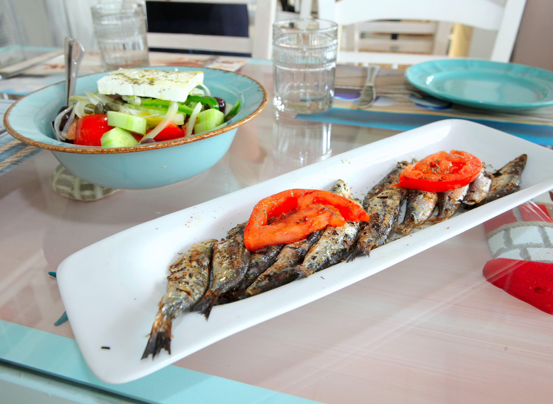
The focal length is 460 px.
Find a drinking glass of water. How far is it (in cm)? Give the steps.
Location: (303, 64)
Edges: (302, 112), (306, 18)
Size in pixels = sqrt((306 - 302)^2 + (112 - 18)^2) = 94 px
Physical size: about 10.5 cm
Depth = focal length * physical size / size in pixels = 460 * 10.5 / 94 = 51.4 cm
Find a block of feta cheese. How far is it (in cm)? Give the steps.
Location: (150, 83)
Edges: (97, 83), (202, 83)
Size in pixels = 202 - 97 = 105 px
Physical size: about 9.2 cm
Depth = focal length * physical size / size in pixels = 460 * 9.2 / 105 = 40.3 cm
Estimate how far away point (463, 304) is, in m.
0.291
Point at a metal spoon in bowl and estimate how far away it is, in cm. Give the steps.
Location: (71, 73)
Edges: (58, 139), (75, 40)
Size in pixels = sqrt((75 - 58)^2 + (139 - 40)^2) = 100 px
Physical size: about 9.9 cm
Depth = focal length * physical size / size in pixels = 460 * 9.9 / 100 = 45.5 cm
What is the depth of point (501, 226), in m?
0.344
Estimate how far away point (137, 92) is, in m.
0.399
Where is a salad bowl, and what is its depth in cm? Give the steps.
Location: (136, 157)
Edges: (15, 137), (260, 111)
Size in pixels = sqrt((260 - 15)^2 + (137 - 111)^2) = 246 px
Physical size: about 18.8 cm
Depth = focal length * physical size / size in pixels = 460 * 18.8 / 246 = 35.2 cm
